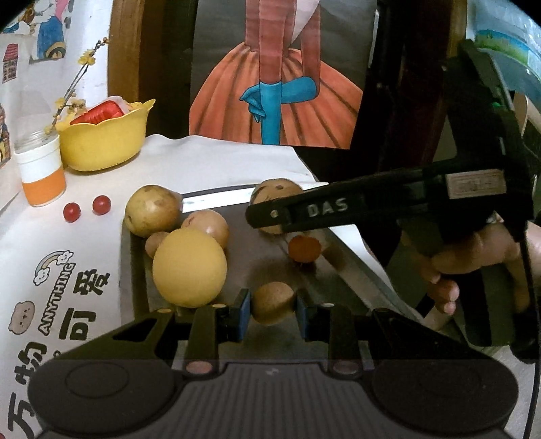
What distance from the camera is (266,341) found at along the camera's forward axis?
0.547 feet

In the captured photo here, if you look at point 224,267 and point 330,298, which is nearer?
point 224,267

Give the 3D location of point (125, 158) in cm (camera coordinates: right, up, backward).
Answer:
(-25.8, 13.4, -37.4)

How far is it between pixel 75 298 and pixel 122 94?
48.5cm

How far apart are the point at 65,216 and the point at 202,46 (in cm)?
62.8

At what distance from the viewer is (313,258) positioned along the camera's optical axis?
0.728 ft

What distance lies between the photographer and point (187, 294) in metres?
0.160

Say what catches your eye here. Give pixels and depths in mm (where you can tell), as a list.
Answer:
- yellow bowl (104, 141): 312 mm
- metal tray (216, 196): 301 mm
- small orange fruit (304, 248): 219 mm
- pear-like fruit (152, 211): 214 mm
- orange-and-white jar (40, 172)
- small brown fruit (270, 309): 141 mm

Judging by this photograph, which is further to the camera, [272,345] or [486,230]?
[272,345]

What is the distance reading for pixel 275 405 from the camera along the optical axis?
0.150ft

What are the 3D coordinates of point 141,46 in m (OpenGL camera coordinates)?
(-0.292, 0.421, -0.385)

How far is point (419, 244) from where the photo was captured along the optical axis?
13.7 cm

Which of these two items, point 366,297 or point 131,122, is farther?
point 131,122

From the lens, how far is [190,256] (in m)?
0.162

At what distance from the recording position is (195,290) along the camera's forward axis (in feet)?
0.525

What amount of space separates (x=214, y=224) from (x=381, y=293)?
15.8cm

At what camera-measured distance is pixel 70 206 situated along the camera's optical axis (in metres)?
0.237

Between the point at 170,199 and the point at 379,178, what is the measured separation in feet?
0.643
